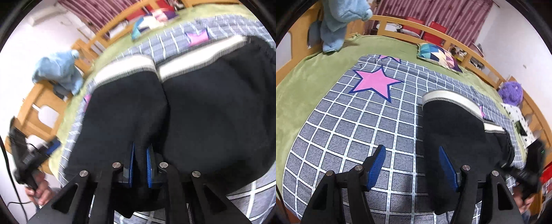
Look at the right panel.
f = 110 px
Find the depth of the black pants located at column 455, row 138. It's about 22.0 centimetres away.
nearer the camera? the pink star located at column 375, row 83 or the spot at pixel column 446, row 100 Going with the spot at pixel column 446, row 100.
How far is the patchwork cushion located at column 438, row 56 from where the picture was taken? 64.4 centimetres, roughly.
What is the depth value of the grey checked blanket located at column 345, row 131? About 18.1 centimetres.
